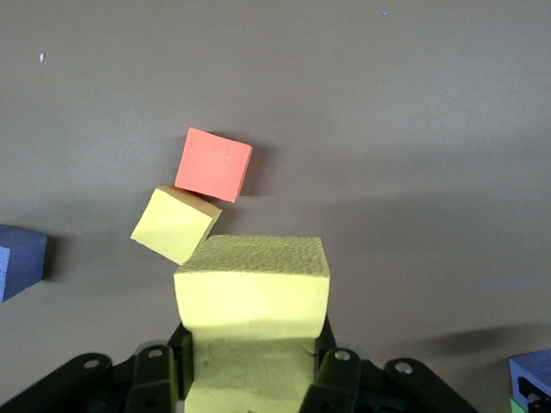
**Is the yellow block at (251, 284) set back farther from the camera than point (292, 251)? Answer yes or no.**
No

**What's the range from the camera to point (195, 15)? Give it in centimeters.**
Approx. 36.0 cm

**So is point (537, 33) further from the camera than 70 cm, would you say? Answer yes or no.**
No

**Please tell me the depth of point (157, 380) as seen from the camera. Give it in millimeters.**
Approx. 95 mm

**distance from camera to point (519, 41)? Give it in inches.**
Approx. 14.6 in

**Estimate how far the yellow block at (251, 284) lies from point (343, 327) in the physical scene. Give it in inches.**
Approx. 13.2 in

